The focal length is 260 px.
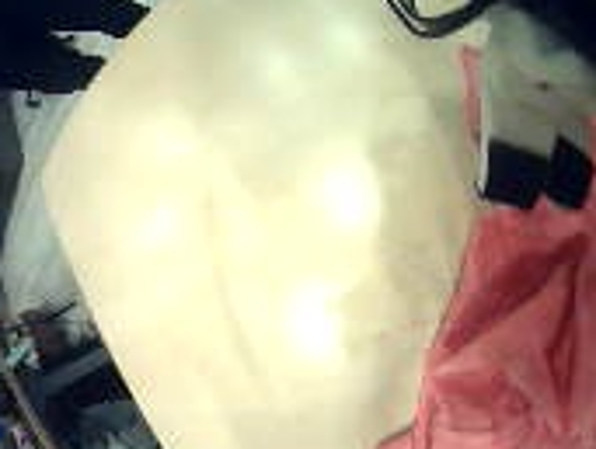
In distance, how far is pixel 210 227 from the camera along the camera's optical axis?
0.654ft

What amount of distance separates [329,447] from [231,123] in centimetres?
26.9

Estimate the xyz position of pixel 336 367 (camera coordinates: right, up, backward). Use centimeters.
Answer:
(3.2, -9.8, -17.1)

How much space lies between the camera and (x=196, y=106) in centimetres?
20.1

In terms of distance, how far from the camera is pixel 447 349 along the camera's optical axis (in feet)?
0.398

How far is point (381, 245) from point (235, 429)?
21.8 cm

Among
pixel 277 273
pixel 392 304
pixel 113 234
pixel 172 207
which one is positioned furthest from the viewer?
pixel 113 234

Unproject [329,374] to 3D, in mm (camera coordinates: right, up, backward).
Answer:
(28, -105, -172)

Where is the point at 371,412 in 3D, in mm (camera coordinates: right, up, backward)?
(64, -131, -162)

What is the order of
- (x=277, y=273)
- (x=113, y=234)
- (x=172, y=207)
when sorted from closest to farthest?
(x=277, y=273) → (x=172, y=207) → (x=113, y=234)

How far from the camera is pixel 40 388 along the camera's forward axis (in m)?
0.487

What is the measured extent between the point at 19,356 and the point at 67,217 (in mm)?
707

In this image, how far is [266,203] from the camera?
0.186 metres

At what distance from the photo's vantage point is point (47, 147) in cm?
147.4

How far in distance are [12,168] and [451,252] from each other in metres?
2.972

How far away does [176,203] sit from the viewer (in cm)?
20.9

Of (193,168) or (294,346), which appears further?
(193,168)

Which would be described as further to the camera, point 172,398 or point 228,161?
point 172,398

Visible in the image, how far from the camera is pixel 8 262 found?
1.959 meters

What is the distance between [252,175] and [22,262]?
3137 mm

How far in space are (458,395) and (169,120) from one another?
26.8 cm

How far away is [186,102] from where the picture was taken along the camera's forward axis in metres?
0.203
